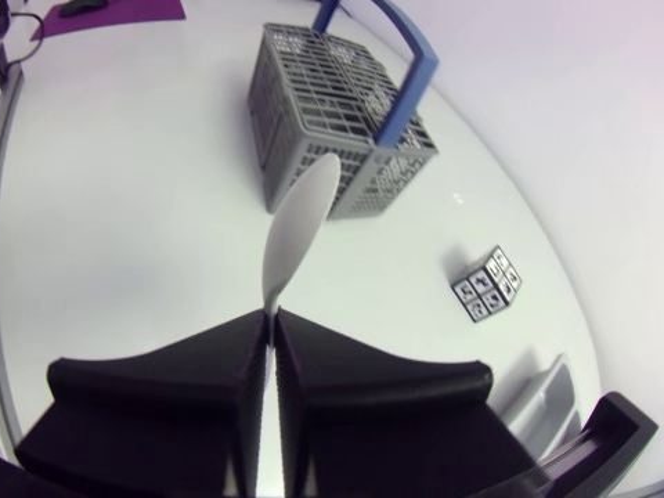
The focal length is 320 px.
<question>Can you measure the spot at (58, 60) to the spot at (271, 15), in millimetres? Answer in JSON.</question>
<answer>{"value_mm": 510}</answer>
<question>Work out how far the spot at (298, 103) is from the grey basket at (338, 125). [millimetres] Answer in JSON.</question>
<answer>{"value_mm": 39}</answer>
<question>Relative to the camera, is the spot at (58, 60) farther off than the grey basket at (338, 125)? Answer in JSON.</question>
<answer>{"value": true}</answer>
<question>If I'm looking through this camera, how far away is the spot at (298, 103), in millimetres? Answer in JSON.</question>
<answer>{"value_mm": 242}</answer>
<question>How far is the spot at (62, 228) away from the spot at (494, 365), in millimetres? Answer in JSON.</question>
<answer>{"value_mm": 513}</answer>
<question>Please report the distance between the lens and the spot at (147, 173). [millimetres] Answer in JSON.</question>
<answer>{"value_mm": 282}</answer>
